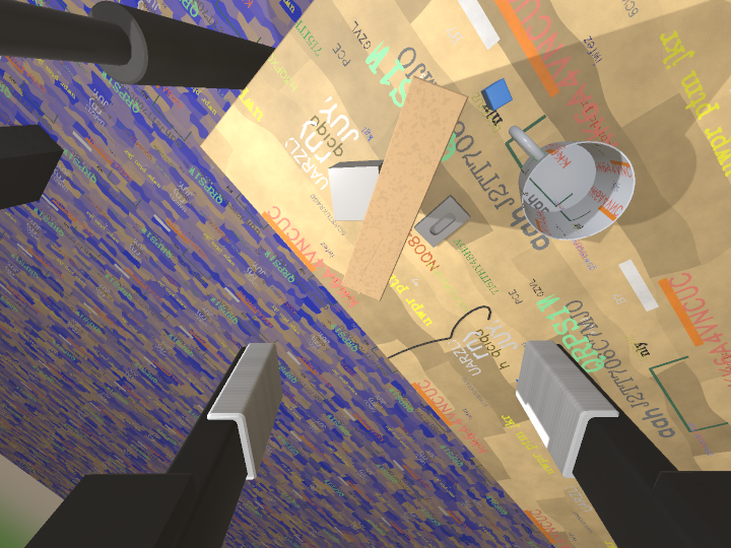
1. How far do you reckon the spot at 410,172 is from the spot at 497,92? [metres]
About 0.182 m.
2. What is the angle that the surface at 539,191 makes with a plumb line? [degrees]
About 90°.
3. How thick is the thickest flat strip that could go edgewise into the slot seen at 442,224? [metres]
About 0.015 m.
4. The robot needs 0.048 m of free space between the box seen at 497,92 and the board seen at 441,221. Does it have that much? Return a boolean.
True
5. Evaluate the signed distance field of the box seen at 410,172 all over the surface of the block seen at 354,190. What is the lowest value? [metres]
About 0.005 m.
